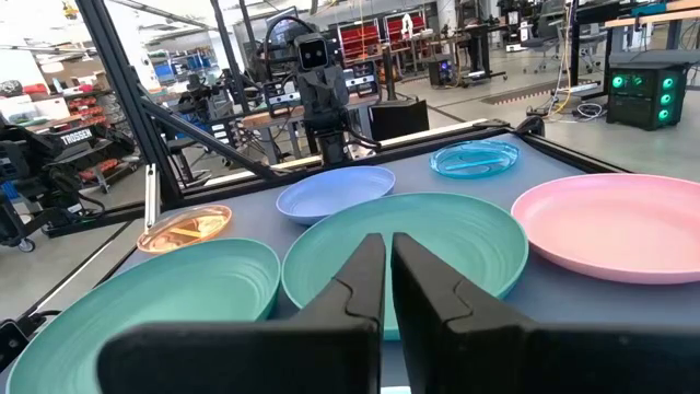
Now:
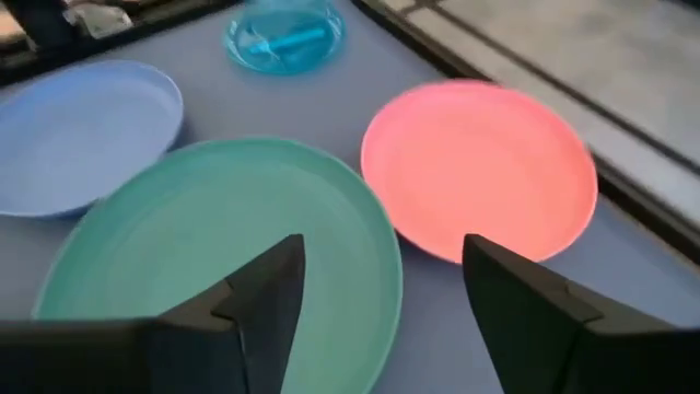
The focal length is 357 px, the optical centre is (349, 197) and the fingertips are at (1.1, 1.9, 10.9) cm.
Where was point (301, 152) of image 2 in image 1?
[466, 199]
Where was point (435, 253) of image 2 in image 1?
[558, 255]
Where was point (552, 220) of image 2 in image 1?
[691, 255]
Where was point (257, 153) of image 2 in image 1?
[436, 201]
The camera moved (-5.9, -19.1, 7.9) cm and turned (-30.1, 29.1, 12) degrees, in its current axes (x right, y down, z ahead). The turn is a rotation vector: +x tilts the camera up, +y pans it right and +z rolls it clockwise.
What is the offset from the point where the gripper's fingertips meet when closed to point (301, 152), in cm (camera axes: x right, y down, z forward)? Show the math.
Same point in image 1: (466, 199)
Lens distortion: small
With the camera's turn undone = (466, 199) rotated by (30.1, -29.1, -12) degrees = (255, -15)
Parallax in y = -15 - 152 = -167 px
Pixels from centre = -15 - 197 = -212 px
Depth = (focal length · move down - pixels from centre · move ahead) / parallax = (357 · (-19.1) - (-212) · 7.9) / (-167) = (-6818.7 - (-1674.8)) / (-167) = -5143.9 / (-167) = 30.8 cm
Right of the camera = (x - centre x) · depth / focal length = (301 - 349) · 30.8 / 357 = -4.1 cm
Down from the camera = (y - centre y) · depth / focal length = (152 - 197) · 30.8 / 357 = -3.9 cm
From the fingertips = (right, down, depth) - fingertips = (-4.1, -3.9, 30.8) - (1.1, 1.9, 10.9) = (-5.2, -5.8, 19.9) cm
Between the fingers? no
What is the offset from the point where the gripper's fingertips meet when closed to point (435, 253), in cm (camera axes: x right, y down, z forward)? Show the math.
Same point in image 1: (558, 255)
Lens distortion: small
With the camera's turn undone = (558, 255) rotated by (30.1, -29.1, -12) degrees = (349, 39)
Parallax in y = 39 - 253 = -214 px
Pixels from centre = 39 - 197 = -158 px
Depth = (focal length · move down - pixels from centre · move ahead) / parallax = (357 · (-19.1) - (-158) · 7.9) / (-214) = (-6818.7 - (-1248.2)) / (-214) = -5570.5 / (-214) = 26.0 cm
Right of the camera = (x - centre x) · depth / focal length = (435 - 349) · 26.0 / 357 = 6.3 cm
Down from the camera = (y - centre y) · depth / focal length = (253 - 197) · 26.0 / 357 = 4.1 cm
From the fingertips = (right, down, depth) - fingertips = (6.3, 4.1, 26.0) - (1.1, 1.9, 10.9) = (5.2, 2.2, 15.1) cm
Between the fingers? no
